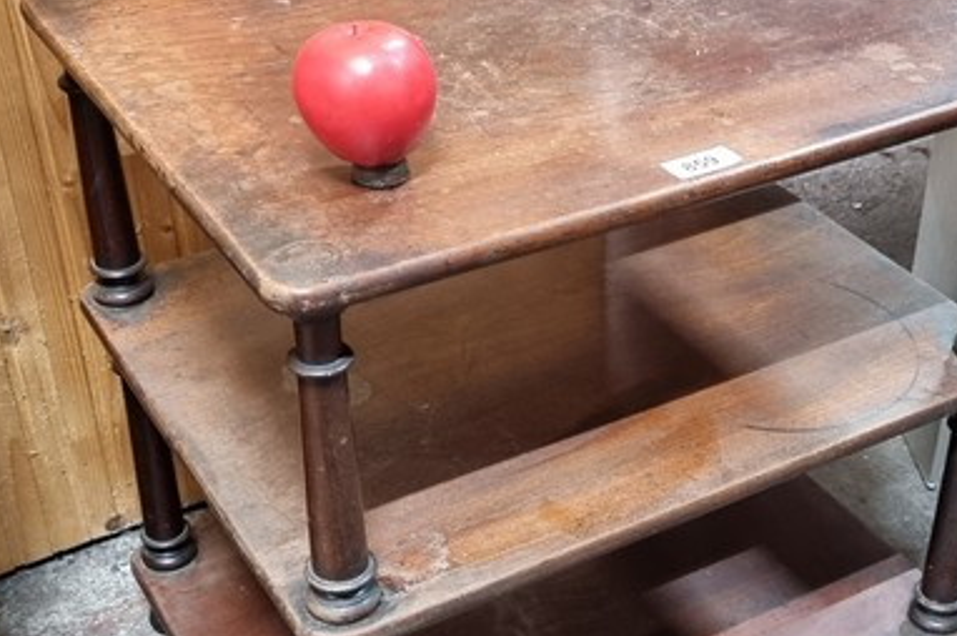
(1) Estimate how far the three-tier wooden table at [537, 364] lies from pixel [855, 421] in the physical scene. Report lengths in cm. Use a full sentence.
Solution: The vector from pixel [855, 421] to the three-tier wooden table at [537, 364] has a length of 22.5 centimetres.
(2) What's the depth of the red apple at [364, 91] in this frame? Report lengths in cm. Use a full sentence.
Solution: Relative to the camera, the red apple at [364, 91] sits at a depth of 126.6 centimetres.
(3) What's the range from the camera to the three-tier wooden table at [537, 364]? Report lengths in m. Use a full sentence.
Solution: Measured from the camera, the three-tier wooden table at [537, 364] is 1.598 metres away.
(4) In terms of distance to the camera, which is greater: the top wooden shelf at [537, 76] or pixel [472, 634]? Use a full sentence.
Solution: From the camera's viewpoint, the farther of the top wooden shelf at [537, 76] and pixel [472, 634] is pixel [472, 634].
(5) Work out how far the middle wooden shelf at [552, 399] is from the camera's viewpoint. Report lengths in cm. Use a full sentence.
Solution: The middle wooden shelf at [552, 399] appears at a camera distance of 155.4 centimetres.
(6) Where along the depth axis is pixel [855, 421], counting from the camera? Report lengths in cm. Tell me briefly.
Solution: Pixel [855, 421] is at a depth of 150.0 centimetres.
